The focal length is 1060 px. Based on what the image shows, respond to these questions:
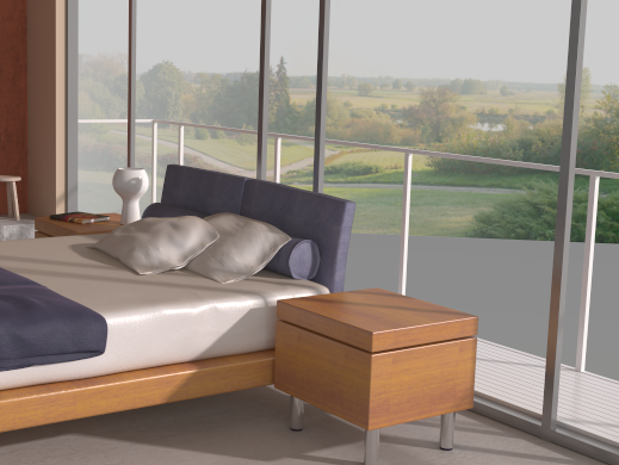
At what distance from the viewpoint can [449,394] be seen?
14.1ft

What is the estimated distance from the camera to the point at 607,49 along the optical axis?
24429 millimetres

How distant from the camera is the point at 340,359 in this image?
164 inches

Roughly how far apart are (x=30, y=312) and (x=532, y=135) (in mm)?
21901

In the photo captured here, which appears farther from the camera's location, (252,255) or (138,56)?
(138,56)

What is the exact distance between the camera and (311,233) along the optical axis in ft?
16.5

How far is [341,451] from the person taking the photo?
14.2 feet

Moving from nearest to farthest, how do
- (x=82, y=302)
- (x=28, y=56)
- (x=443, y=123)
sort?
(x=82, y=302), (x=28, y=56), (x=443, y=123)

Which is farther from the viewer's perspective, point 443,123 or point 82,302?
point 443,123

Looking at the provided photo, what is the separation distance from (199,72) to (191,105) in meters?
0.81

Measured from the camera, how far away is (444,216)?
25.2 metres

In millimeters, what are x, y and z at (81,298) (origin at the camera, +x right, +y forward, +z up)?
(-944, 4343, -275)

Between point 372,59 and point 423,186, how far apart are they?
3.22 meters

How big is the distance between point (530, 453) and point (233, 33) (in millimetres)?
21268

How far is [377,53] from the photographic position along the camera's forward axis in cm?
2466

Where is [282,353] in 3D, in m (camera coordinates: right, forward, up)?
(-0.12, 4.48, -0.51)

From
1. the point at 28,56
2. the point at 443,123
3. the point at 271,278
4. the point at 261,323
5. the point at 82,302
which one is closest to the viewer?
the point at 82,302

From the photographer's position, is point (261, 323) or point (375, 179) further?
point (375, 179)

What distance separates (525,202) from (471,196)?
1.25m

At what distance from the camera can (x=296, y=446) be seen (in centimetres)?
436

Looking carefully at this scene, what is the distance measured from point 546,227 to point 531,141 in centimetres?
205

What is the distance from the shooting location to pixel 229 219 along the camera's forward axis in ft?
17.2

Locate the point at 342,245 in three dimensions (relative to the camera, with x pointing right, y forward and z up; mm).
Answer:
(153, 4895, -58)
